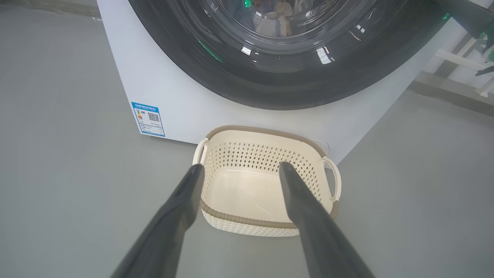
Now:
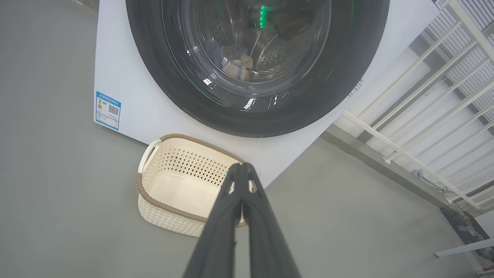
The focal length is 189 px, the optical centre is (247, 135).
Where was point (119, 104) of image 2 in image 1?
[156, 109]
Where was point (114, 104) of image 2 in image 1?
[152, 110]
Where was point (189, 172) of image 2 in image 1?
[246, 164]
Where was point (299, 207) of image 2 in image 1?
[386, 177]
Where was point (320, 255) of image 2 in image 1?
[428, 232]
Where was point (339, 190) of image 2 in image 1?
[430, 144]
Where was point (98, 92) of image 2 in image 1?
[133, 103]
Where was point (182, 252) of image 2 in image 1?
[263, 256]
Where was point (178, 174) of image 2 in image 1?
[235, 169]
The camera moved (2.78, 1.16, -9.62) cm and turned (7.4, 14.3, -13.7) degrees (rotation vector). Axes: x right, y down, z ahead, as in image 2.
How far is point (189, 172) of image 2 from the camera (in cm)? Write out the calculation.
Match in image 1: (246, 164)
Lens distortion: small
Corrected for the turn = (246, 164) rotated by (-7.4, -14.3, 13.7) degrees = (187, 184)
Shift in y = 184 - 172 = 12 px
Pixels from centre = 184 - 135 = 49 px
Depth = (focal length × move down - pixels from centre × move ahead) / shift = (189 × 1.16 - 49 × (-9.62)) / 12 = (219.24 - (-471.38)) / 12 = 690.62 / 12 = 57.6 cm
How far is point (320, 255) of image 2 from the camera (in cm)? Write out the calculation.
Match in image 1: (428, 232)
Lens distortion: too large to triangulate
Estimated depth ≈ 62.4 cm
